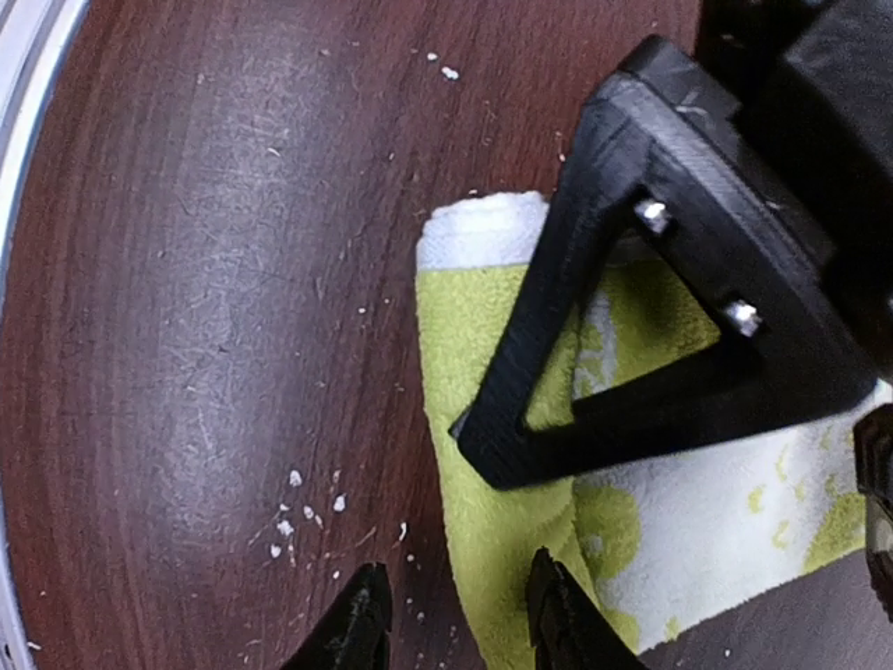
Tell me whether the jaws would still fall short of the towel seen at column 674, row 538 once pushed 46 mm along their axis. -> No.
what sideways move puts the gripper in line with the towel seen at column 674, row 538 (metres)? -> Right 0.060 m.
